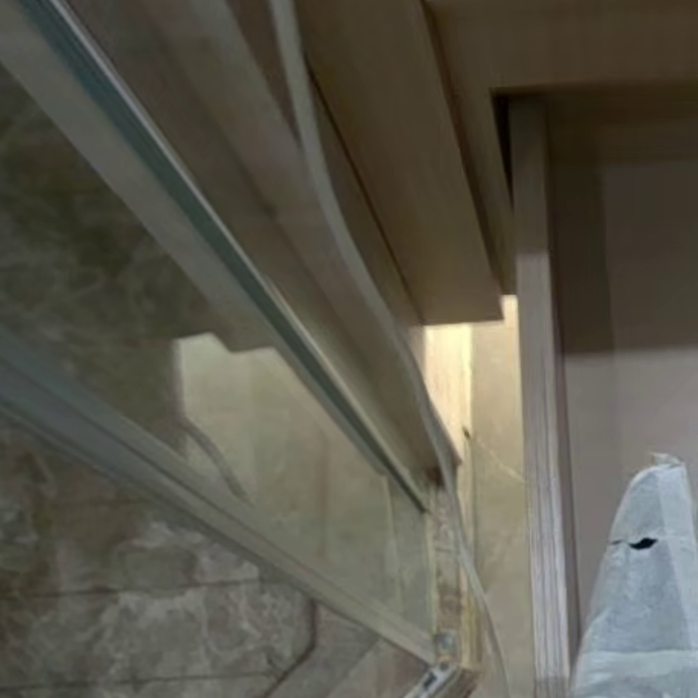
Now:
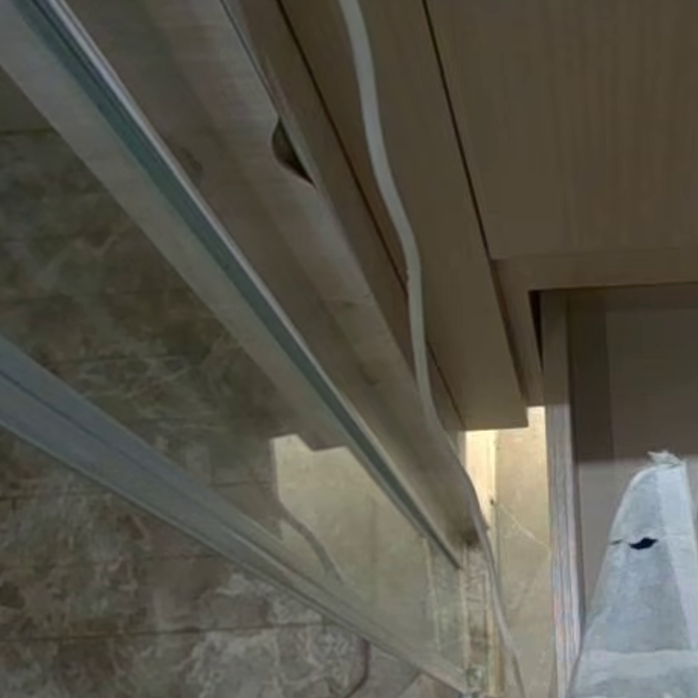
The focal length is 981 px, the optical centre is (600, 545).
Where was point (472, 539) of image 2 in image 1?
[439, 476]
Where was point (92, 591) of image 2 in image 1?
out of view
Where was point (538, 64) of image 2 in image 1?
out of view
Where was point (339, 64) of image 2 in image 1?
out of view
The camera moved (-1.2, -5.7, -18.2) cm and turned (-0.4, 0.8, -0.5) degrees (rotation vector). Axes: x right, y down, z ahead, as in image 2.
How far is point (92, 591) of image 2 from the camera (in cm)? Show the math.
Same point in image 1: out of view, so can't triangulate
Estimated depth ≈ 99.6 cm
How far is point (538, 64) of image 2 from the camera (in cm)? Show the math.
Same point in image 1: out of view, so can't triangulate
Estimated depth ≈ 43.9 cm
